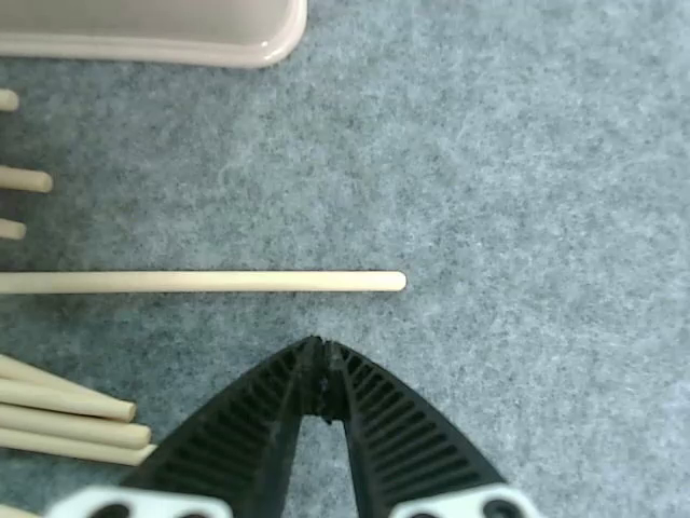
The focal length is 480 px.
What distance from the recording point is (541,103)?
0.506 ft

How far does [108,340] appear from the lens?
0.441ft

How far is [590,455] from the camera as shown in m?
0.14

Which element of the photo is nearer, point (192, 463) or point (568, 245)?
point (192, 463)

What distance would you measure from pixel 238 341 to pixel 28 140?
3.35 inches

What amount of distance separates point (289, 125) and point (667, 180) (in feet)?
0.39

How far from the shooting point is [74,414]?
13.0cm

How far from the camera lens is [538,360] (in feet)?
0.47

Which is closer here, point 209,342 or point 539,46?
point 209,342

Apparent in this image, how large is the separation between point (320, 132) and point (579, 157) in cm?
8.1

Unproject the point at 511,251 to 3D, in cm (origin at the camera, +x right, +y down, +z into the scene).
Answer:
(4.6, -0.2, 14.6)

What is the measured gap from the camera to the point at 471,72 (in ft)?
0.51

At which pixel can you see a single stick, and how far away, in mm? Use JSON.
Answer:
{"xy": [206, 281], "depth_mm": 135}

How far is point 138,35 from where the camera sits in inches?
5.64

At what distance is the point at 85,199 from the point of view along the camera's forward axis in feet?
0.46

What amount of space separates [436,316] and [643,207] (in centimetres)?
7.4

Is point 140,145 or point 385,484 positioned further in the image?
point 140,145

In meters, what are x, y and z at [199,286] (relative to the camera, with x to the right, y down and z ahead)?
(-0.044, 0.007, 0.135)
